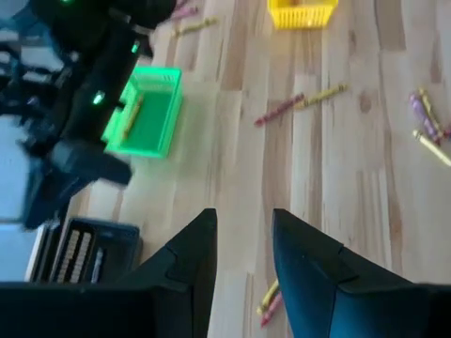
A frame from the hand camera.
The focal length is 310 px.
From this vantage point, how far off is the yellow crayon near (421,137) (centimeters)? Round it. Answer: The depth is 44 centimetres.
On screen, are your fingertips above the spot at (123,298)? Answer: Yes.
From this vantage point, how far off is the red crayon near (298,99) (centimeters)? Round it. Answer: The depth is 50 centimetres.
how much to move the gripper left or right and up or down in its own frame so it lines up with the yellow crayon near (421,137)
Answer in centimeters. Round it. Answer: It's 28 centimetres to the right and 5 centimetres down in the gripper's frame.
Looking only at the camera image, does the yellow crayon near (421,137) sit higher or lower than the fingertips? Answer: In the camera image, the yellow crayon near (421,137) appears higher than the fingertips.
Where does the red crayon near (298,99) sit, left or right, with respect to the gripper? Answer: Should be right.
